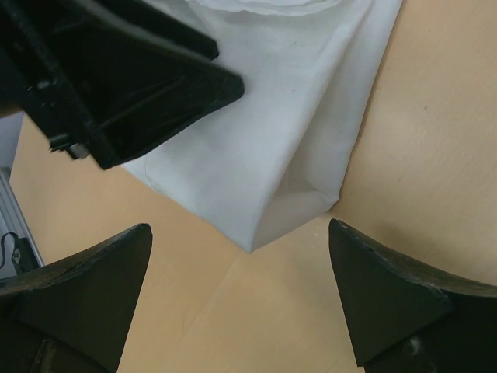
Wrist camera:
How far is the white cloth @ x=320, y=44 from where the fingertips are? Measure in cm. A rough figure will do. 12 centimetres
